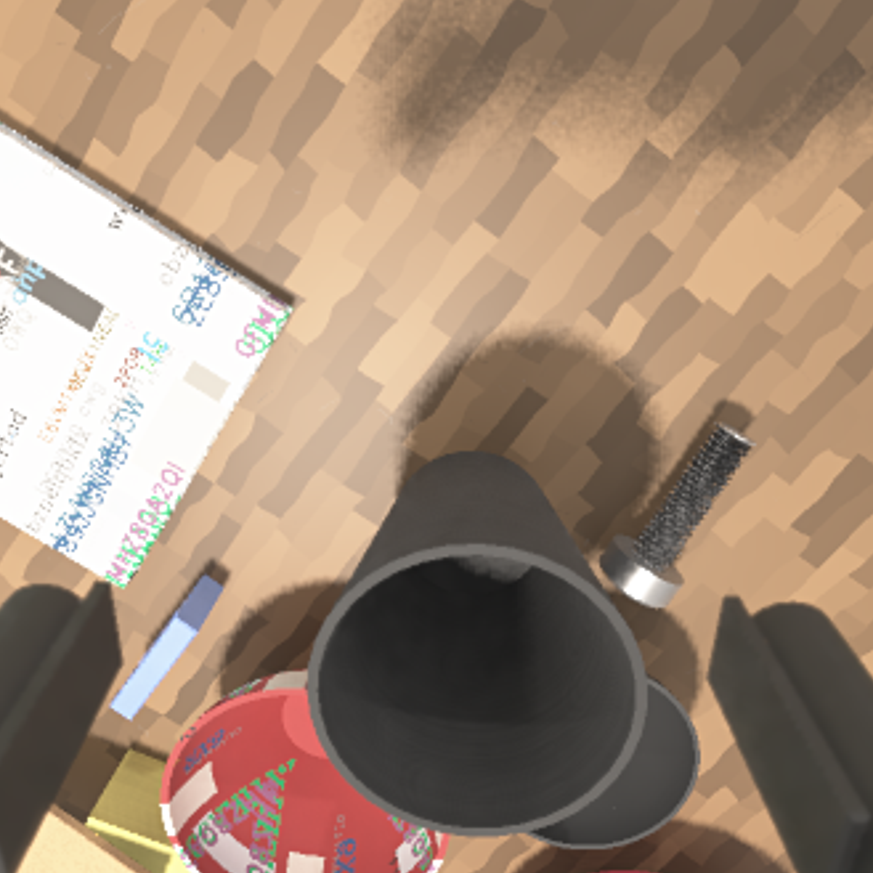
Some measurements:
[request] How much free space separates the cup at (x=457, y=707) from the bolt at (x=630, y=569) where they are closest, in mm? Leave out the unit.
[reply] 16
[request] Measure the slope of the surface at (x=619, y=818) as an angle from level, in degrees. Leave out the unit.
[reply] 71
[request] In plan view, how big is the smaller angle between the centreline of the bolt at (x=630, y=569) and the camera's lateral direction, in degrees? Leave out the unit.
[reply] 62
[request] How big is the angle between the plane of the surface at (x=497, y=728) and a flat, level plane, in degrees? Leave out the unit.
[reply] 83
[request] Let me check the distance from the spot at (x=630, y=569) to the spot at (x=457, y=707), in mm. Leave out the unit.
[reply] 82
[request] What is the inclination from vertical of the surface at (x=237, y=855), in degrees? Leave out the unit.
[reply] 23
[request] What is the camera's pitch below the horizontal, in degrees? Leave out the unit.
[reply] 72
